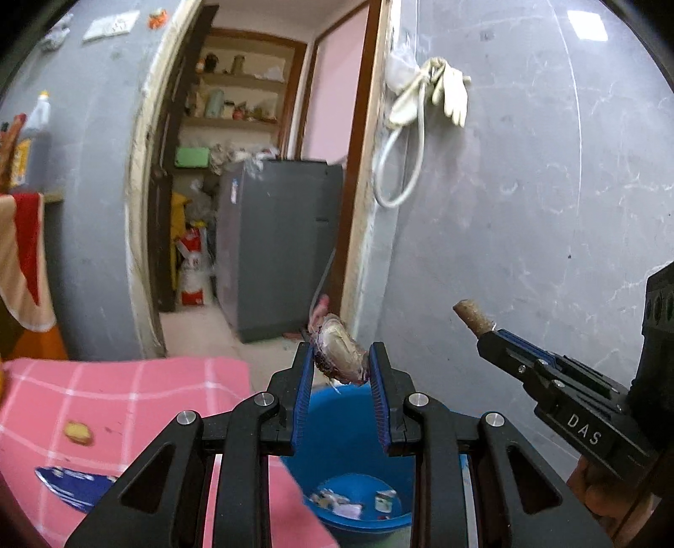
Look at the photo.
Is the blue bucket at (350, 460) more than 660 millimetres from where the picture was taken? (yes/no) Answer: No
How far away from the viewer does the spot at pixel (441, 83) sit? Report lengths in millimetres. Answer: It's roughly 533 millimetres from the lens.
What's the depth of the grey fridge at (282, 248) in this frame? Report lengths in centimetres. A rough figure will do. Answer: Roughly 113 centimetres from the viewpoint.
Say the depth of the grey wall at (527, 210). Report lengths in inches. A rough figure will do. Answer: Roughly 19 inches from the viewpoint.
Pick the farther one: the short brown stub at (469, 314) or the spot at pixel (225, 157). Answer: I think the spot at pixel (225, 157).
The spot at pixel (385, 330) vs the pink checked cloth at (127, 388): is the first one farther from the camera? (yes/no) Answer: Yes
